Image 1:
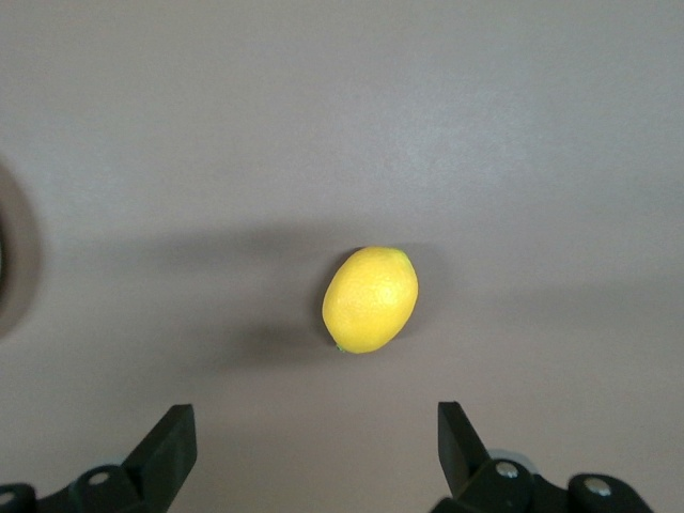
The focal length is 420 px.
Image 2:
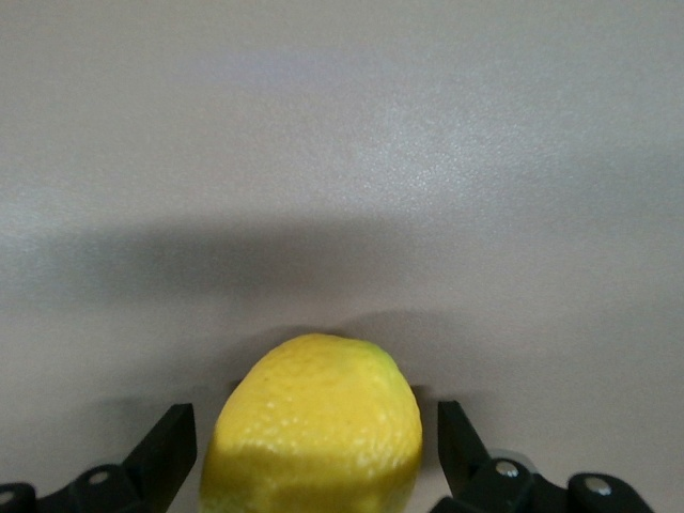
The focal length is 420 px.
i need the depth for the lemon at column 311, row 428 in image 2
109 mm.
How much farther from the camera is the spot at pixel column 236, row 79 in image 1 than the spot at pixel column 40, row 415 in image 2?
162 mm.
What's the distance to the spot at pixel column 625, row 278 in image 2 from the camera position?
154 mm.
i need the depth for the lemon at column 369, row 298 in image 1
288 mm.
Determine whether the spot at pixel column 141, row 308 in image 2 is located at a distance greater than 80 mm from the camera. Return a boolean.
True
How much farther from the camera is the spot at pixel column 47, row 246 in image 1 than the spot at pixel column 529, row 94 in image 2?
202 mm.
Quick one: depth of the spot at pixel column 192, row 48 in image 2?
144 mm.
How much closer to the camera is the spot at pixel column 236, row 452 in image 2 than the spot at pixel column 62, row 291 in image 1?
243 mm.
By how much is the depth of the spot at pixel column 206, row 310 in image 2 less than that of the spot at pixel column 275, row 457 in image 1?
217 mm.
